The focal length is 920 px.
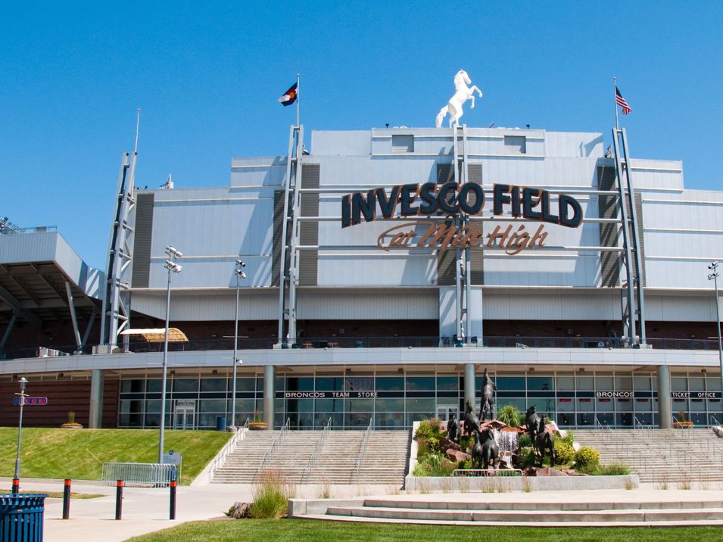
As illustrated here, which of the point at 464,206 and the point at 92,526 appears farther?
the point at 464,206

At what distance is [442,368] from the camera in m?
66.9

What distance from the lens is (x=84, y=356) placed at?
2745 inches

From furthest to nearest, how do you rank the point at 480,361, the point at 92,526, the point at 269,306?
the point at 269,306, the point at 480,361, the point at 92,526

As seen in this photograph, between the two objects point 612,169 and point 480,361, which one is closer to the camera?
point 480,361

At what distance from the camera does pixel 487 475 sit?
37.7 m

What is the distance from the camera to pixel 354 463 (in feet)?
171

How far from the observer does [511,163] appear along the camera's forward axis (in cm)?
7665

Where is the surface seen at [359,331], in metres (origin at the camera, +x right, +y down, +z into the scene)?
(-0.15, 5.05, 76.61)

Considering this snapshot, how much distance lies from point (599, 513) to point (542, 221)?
2031 inches

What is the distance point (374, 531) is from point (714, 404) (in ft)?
178

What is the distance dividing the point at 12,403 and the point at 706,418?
5455 centimetres

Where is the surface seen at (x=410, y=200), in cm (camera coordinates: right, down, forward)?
(393, -562, 7274)

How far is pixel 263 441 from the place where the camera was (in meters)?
58.0

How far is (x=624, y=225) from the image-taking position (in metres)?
72.3

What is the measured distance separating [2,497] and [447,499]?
17.4 m

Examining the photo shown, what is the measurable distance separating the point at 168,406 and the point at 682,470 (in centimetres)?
3830

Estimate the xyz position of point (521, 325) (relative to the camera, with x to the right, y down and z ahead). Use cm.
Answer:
(1342, 461, 7653)

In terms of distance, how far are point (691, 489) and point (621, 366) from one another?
1290 inches

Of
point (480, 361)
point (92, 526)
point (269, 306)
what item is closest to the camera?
point (92, 526)

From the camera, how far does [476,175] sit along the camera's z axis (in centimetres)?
7664

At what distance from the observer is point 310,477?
50167 mm

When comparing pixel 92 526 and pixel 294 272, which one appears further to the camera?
pixel 294 272
